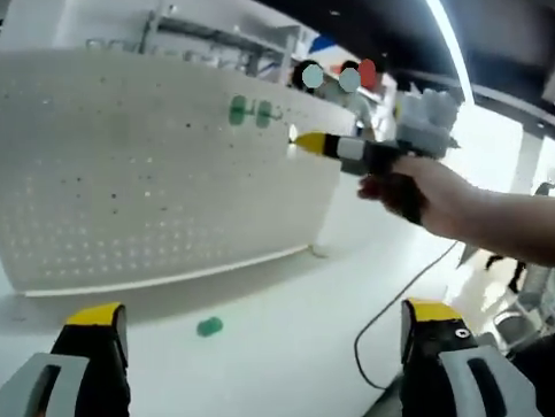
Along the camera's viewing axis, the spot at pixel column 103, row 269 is 31 cm out.
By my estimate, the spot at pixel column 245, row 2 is 226 cm from the camera.
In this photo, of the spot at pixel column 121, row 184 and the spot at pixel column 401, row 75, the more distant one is the spot at pixel column 401, row 75.
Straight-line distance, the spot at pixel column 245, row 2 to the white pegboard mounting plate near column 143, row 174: 321 cm.
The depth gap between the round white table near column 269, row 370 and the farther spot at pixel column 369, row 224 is 63 cm.
